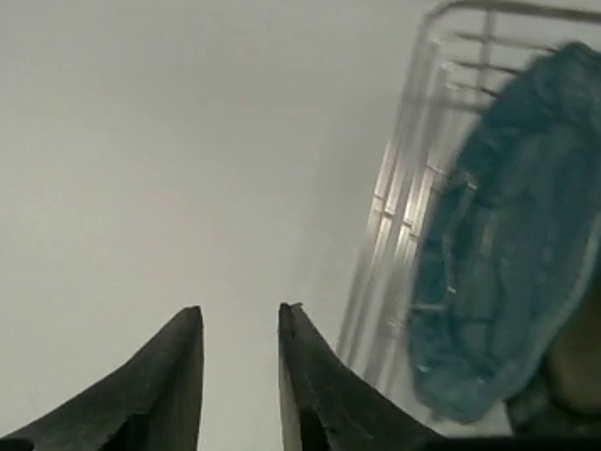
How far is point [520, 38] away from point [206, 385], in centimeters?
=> 45.4
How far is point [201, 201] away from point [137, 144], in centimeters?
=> 7.7
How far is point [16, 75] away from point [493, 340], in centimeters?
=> 46.0
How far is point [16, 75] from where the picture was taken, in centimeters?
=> 57.7
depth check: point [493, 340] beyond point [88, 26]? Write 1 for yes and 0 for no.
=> 0
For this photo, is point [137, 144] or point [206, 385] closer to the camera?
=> point [206, 385]
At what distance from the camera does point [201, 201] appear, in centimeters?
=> 51.1
